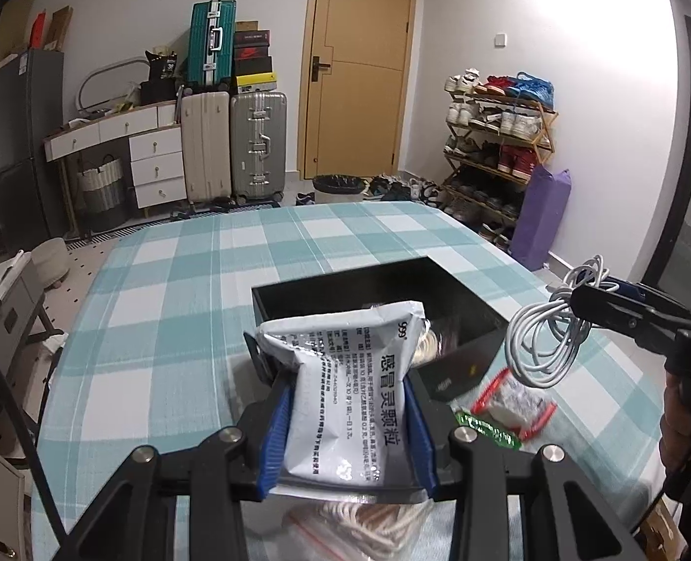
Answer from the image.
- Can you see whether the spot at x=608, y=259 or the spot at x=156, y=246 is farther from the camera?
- The spot at x=608, y=259 lies farther out.
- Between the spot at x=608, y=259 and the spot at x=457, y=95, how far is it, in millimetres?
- My estimate is 1298 millimeters.
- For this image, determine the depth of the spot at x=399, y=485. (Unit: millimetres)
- 87 millimeters.
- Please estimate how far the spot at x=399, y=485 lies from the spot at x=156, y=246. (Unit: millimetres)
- Straight line: 503 millimeters.
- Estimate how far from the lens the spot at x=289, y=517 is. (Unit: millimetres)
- Somewhere near 146 millimeters.
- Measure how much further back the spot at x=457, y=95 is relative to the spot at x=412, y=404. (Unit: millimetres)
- Around 1465 millimeters deeper.
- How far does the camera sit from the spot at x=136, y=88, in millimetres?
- The depth is 1205 millimeters.
